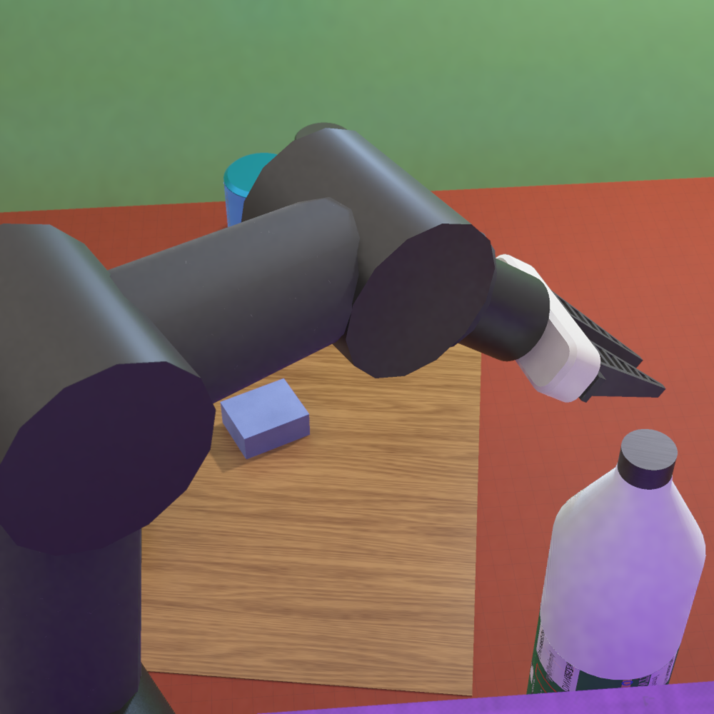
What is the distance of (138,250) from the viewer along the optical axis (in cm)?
131.2

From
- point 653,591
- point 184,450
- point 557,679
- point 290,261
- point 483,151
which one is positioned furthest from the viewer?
point 483,151

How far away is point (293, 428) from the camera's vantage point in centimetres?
110.7

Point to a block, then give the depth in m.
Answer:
(265,418), 1.101 m

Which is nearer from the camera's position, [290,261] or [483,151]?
[290,261]

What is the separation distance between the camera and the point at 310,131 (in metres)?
1.268

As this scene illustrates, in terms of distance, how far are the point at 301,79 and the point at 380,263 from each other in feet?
2.672

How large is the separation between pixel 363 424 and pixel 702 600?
0.324 metres

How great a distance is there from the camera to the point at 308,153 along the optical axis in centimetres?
73.8

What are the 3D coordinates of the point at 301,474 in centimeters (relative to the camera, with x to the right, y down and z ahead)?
(-4.7, 10.0, 108.9)

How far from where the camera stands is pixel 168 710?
715mm

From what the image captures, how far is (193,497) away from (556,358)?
1.307 ft

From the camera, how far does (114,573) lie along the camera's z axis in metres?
0.620

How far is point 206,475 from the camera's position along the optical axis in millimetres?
1088

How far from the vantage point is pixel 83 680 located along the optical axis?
0.655m

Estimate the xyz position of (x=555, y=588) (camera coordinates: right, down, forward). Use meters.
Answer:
(0.117, 0.136, 0.751)

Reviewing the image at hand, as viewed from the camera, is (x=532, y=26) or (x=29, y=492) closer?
(x=29, y=492)

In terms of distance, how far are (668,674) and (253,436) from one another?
0.428m
